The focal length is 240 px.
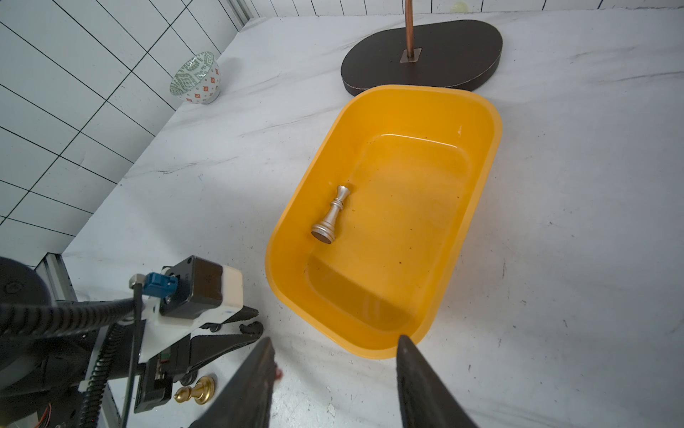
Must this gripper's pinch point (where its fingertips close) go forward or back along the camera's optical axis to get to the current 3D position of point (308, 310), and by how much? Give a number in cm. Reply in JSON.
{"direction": "forward", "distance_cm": 12.2}

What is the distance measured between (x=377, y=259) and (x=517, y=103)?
236 mm

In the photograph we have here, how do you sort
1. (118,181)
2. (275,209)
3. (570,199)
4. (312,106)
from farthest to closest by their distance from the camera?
(118,181), (312,106), (275,209), (570,199)

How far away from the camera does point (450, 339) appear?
0.700 feet

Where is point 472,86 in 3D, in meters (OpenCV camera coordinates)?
(0.175, -0.148, 0.298)

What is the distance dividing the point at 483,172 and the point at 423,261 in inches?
3.77

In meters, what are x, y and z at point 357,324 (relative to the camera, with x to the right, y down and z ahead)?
(0.025, 0.103, 0.241)

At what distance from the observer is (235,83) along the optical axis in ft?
1.768

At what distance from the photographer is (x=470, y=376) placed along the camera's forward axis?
0.198 m

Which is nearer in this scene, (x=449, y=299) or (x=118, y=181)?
(x=449, y=299)

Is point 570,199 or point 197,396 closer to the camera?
point 570,199

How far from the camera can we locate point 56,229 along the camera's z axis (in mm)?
525

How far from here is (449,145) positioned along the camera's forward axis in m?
0.276

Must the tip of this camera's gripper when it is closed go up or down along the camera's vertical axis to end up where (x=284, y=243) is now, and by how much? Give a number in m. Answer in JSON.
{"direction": "up", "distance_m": 0.021}

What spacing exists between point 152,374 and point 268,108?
1.328 feet

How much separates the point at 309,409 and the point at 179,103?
0.705 meters

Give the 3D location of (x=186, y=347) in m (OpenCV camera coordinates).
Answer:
(-0.126, 0.107, 0.206)

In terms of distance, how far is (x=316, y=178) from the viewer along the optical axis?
0.901ft

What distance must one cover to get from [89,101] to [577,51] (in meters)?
0.822

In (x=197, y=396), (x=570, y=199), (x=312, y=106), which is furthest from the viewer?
(x=312, y=106)

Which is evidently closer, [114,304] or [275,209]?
[114,304]

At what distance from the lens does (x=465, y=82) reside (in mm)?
292

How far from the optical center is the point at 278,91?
1.522 feet

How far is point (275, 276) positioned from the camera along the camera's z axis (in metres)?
0.237

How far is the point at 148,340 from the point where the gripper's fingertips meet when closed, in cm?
15.6

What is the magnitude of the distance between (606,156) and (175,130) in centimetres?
70.9

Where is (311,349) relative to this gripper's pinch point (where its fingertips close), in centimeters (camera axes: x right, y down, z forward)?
(-2.3, 8.2, 15.7)
